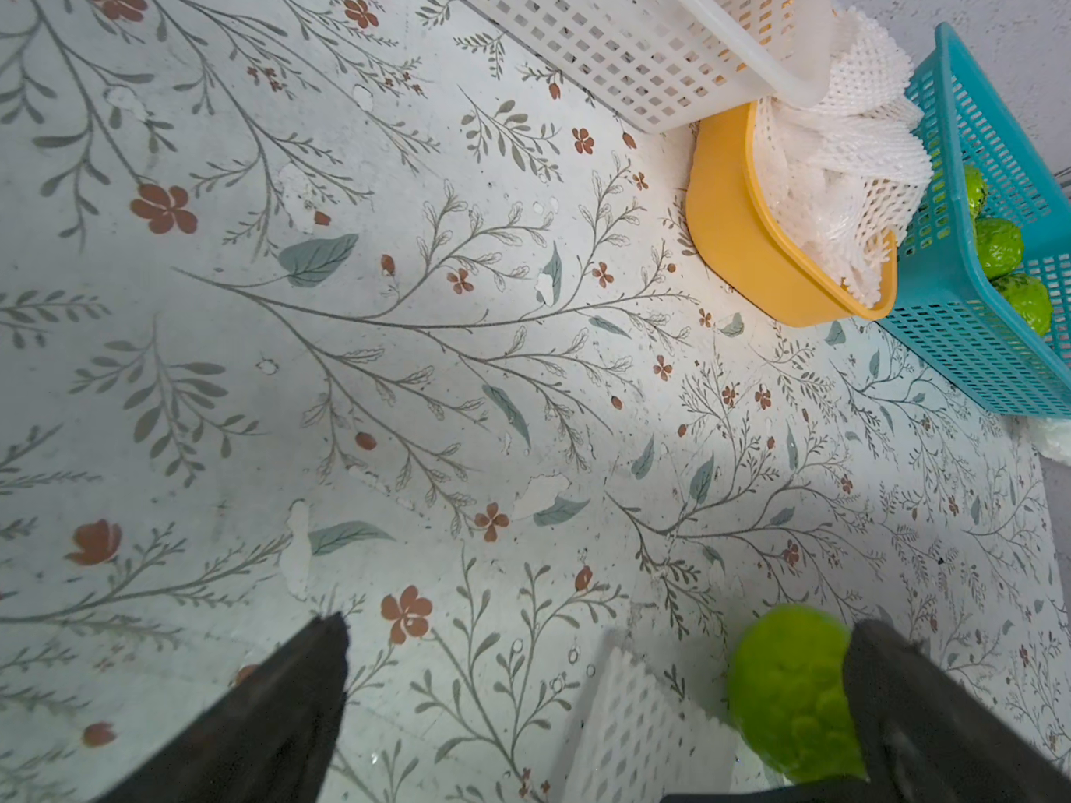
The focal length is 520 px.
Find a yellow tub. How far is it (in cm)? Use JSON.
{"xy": [745, 249], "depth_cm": 31.3}
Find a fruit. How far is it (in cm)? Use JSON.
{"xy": [1021, 288], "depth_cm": 55.2}
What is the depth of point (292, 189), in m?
0.208
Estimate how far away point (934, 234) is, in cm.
39.5
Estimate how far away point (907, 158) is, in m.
0.339
